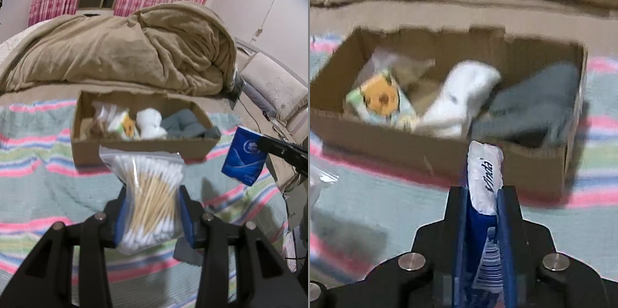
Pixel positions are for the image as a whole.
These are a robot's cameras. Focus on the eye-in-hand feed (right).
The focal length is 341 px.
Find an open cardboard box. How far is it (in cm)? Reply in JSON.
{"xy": [431, 143], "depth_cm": 24.7}
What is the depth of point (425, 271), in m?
0.075
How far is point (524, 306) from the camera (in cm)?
6.5
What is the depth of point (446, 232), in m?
0.090
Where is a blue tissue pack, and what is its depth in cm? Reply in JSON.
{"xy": [483, 182], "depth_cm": 12.1}
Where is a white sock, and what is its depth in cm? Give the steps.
Pixel: (464, 99)
Opposite edges: (439, 90), (477, 114)
Apparent size = √((477 − 439)² + (114 − 90)²) = 45 px
Real size ≈ 4.2 cm
Distance from the camera = focal length × real size ÷ apparent size = 341 × 4.2 ÷ 45 = 31.8 cm
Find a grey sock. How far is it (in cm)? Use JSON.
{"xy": [536, 104], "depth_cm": 27.3}
